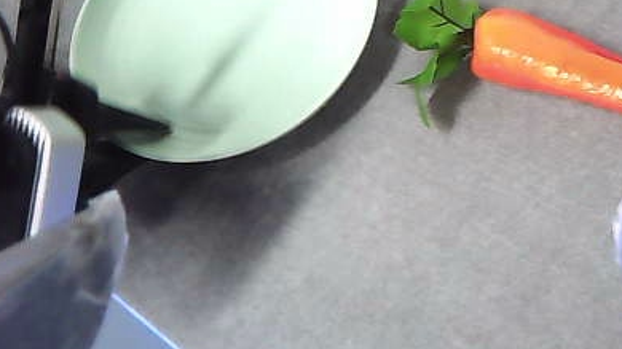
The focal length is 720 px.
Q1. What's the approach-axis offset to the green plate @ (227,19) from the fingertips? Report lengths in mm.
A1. 335 mm or so.

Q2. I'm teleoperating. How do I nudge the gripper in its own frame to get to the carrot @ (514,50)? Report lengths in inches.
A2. Move 2.8 in to the right, 1.8 in down and 9.3 in forward.

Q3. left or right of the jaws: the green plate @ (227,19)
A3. Left.

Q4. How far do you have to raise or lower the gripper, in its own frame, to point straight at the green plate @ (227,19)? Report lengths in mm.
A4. You'd move 60 mm down.

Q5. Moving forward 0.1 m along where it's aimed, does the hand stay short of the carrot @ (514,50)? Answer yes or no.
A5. Yes

